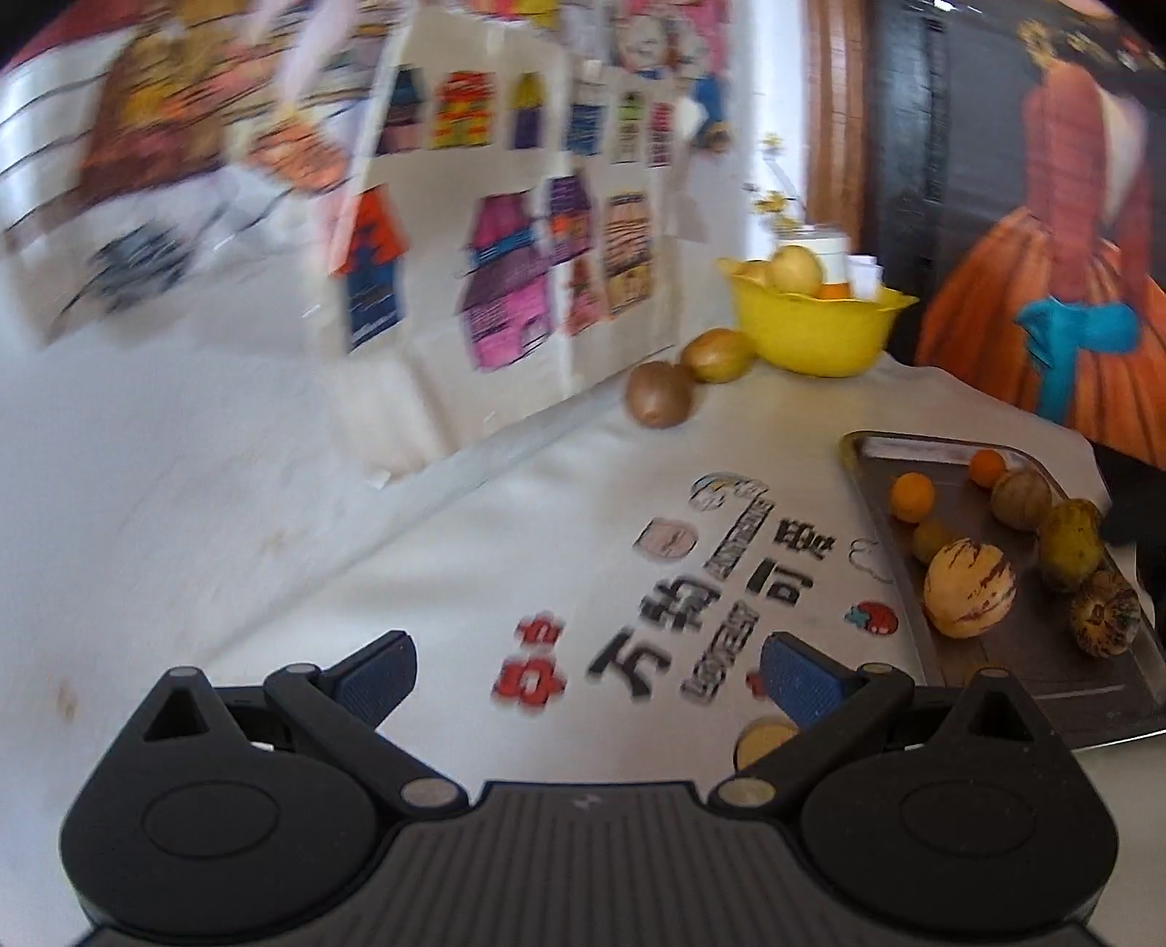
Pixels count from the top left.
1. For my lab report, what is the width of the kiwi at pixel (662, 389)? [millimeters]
I'd put it at 57 millimeters.
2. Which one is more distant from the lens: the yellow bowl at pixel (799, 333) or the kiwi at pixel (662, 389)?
The yellow bowl is farther.
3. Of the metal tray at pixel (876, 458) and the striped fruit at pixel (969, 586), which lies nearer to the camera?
The striped fruit, it seems.
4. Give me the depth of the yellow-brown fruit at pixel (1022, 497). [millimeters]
Somewhere near 292 millimeters.
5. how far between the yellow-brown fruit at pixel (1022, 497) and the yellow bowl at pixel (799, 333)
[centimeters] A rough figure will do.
Around 27 centimeters.
